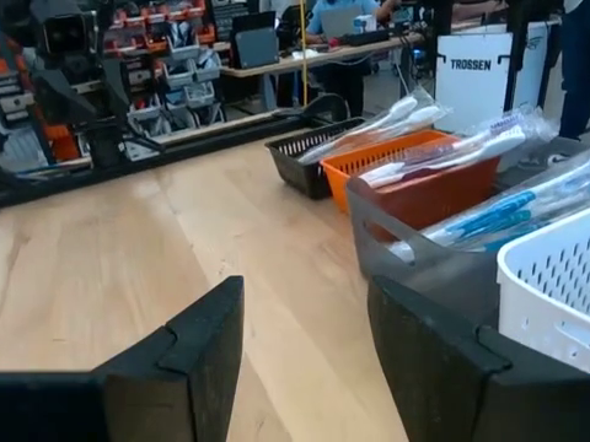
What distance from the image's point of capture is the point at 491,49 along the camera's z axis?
85.31 inches

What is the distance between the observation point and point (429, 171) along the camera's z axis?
0.381 metres

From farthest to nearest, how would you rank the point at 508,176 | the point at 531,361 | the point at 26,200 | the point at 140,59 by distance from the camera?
1. the point at 26,200
2. the point at 140,59
3. the point at 508,176
4. the point at 531,361

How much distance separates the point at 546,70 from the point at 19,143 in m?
3.117

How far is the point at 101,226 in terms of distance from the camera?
492mm

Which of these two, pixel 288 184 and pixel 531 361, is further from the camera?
pixel 288 184

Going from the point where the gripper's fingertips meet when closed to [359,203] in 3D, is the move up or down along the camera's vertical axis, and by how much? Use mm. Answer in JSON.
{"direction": "up", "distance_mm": 32}

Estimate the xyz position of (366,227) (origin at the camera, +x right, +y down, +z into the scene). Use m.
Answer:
(0.054, 0.005, 0.305)

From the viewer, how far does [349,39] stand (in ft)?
8.445

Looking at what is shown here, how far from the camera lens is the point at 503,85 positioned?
7.161 ft

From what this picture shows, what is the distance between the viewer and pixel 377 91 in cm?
388.0

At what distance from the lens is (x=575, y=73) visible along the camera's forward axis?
2.013 metres

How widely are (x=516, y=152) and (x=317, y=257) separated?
199mm

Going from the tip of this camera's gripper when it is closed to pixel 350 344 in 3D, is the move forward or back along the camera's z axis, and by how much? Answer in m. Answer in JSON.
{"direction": "forward", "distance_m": 0.173}

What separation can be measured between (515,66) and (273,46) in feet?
4.185

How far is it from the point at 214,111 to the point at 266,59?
1.335ft

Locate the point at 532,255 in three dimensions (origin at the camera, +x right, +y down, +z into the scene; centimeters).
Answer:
(13.2, 2.0, 23.0)

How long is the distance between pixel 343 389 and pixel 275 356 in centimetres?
5.3

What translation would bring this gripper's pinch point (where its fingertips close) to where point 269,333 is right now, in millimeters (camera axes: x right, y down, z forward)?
(-22, 66, 190)

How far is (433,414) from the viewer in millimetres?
74

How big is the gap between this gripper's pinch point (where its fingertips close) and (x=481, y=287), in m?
0.161

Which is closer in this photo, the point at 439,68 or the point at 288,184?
the point at 288,184

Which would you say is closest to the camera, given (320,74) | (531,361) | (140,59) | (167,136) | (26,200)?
(531,361)

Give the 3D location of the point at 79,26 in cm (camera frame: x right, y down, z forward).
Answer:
(-24.3, -21.9, 42.7)

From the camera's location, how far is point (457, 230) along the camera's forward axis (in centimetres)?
29.9

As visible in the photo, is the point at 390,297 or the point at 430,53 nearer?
the point at 390,297

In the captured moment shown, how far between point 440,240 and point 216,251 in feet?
0.717
